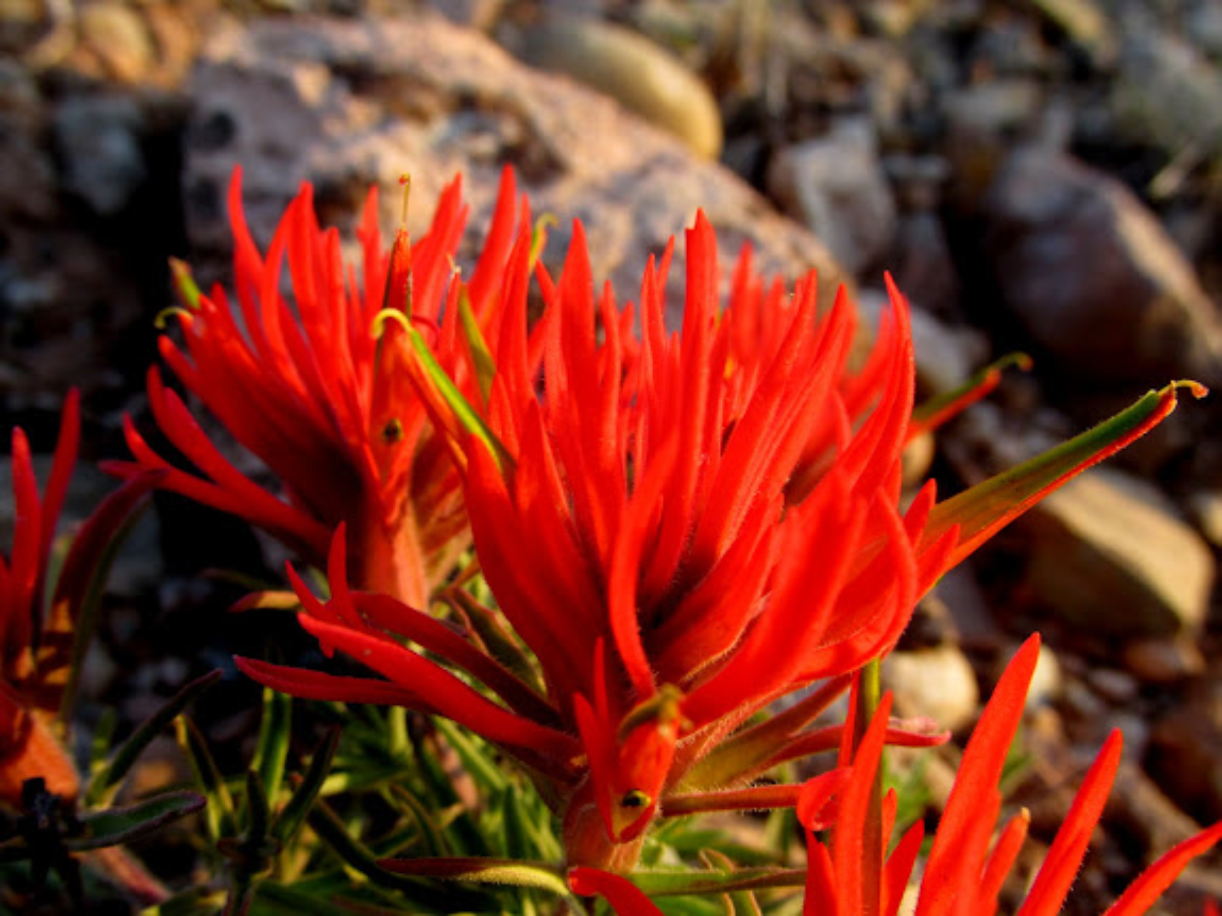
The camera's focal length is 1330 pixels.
When the rock near (447, 130) and the desert paintbrush flower near (676, 543) are compared by camera distance, the farther is the rock.
